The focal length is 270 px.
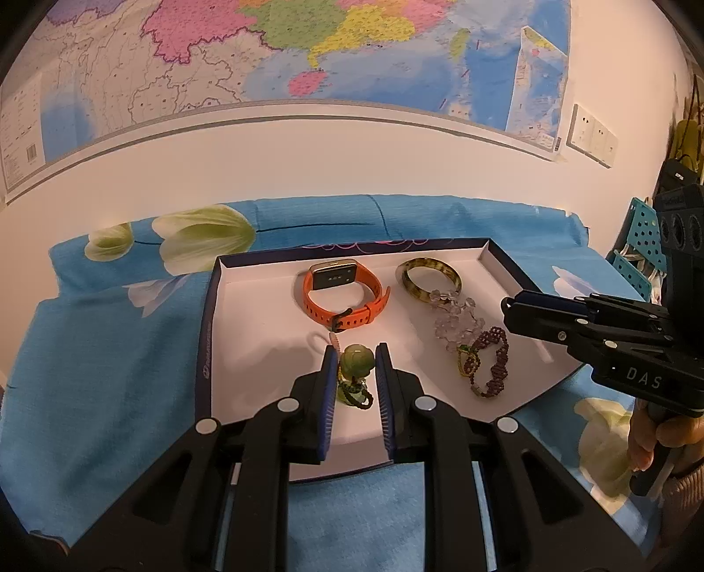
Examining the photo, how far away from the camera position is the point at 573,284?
0.967ft

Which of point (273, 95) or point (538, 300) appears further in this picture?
point (273, 95)

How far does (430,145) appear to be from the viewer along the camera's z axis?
29.5 cm

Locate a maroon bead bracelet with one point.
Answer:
[489,361]

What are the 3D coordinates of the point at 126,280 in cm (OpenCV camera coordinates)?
(-27.5, -0.3, 24.1)

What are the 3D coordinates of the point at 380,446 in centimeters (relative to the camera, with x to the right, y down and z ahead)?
(1.6, 9.9, 14.2)

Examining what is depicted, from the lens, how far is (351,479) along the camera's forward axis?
126 mm

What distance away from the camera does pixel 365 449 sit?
0.14 metres

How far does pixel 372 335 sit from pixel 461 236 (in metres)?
0.23

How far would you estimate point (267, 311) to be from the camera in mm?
212

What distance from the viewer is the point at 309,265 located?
0.25 m

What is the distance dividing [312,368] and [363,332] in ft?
0.16

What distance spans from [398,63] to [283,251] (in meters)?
0.24

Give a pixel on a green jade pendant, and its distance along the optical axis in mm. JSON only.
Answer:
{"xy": [357, 363], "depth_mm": 120}

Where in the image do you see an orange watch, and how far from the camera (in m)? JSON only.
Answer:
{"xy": [343, 299], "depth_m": 0.231}

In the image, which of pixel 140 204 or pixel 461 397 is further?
pixel 140 204

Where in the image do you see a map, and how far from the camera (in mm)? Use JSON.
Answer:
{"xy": [308, 53], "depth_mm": 193}

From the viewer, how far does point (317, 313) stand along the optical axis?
205 millimetres

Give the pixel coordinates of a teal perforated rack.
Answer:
(640,247)

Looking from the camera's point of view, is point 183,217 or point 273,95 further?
point 183,217

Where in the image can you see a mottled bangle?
(431, 275)

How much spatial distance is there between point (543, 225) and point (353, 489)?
1.650 feet

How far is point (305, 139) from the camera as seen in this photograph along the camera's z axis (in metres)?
0.26
